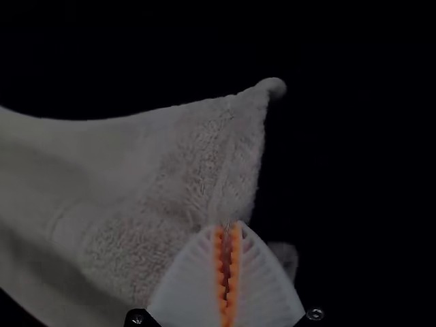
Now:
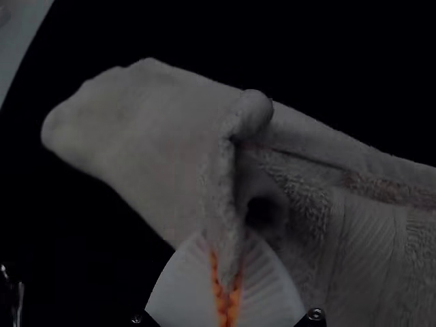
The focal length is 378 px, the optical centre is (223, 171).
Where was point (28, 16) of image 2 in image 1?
out of view
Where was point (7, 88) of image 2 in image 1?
out of view
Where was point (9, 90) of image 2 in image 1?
out of view
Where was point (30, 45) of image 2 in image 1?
out of view
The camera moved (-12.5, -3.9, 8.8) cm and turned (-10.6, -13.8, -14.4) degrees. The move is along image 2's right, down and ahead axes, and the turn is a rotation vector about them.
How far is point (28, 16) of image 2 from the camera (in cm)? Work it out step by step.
In image 1: out of view, so can't triangulate
Depth ≈ 55.1 cm
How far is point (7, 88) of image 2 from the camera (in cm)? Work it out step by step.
In image 1: out of view, so can't triangulate
Depth ≈ 51.5 cm
